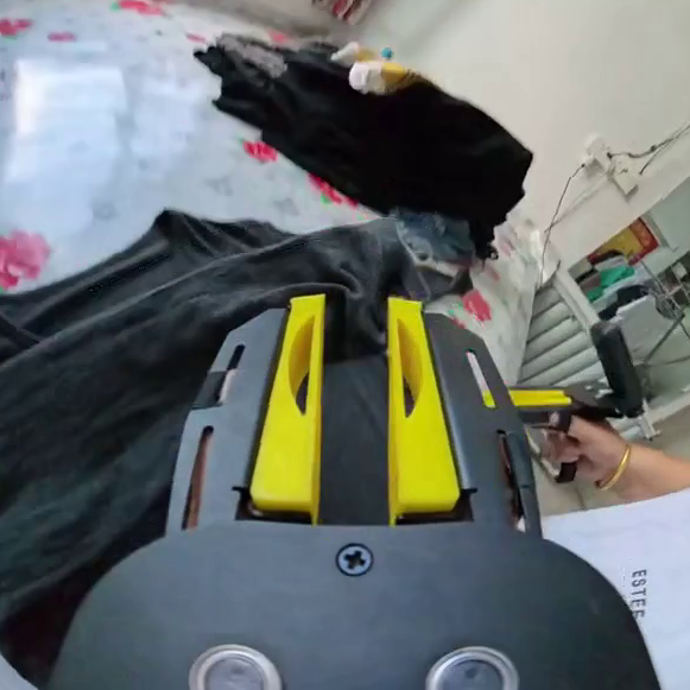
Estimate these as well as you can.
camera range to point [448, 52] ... 4 feet
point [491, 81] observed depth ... 4 feet
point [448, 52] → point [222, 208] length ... 6 feet
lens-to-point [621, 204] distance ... 4 feet
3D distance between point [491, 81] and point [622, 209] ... 3 feet
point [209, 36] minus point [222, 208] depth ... 1 foot
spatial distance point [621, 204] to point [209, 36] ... 7 feet
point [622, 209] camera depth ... 4 feet
